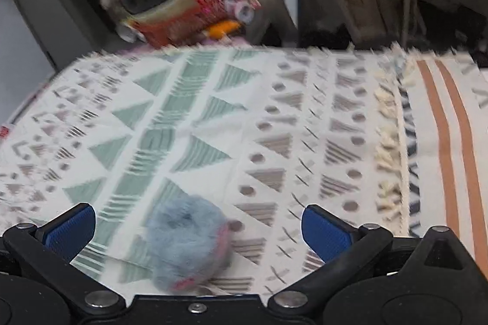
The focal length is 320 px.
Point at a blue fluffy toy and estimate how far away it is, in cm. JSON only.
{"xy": [188, 241], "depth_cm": 27.5}
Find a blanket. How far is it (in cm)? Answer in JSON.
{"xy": [296, 120], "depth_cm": 41.7}
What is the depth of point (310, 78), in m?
0.458
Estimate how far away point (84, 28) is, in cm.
80.9
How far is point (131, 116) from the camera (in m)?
0.543
